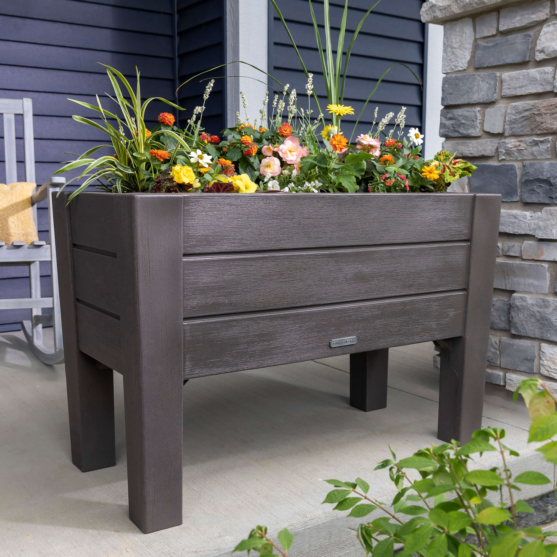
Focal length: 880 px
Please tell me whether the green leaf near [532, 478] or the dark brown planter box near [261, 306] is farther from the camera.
dark brown planter box

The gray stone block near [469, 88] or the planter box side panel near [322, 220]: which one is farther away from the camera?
gray stone block

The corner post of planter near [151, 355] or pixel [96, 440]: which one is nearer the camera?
corner post of planter near [151, 355]

